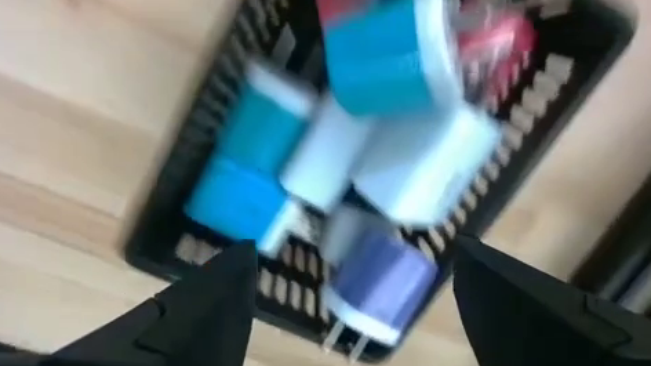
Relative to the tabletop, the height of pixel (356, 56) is 5.9 cm.
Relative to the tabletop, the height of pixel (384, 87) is 6.4 cm.
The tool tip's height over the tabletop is 10.2 cm.
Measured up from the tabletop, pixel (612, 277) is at 1.8 cm.
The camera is 19.4 cm above the tabletop.
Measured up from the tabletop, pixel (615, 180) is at 0.0 cm.
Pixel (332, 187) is 4.1 cm above the tabletop.
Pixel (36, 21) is 0.0 cm above the tabletop.
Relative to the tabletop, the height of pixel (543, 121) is 5.2 cm.
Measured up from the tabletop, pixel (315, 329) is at 5.5 cm.
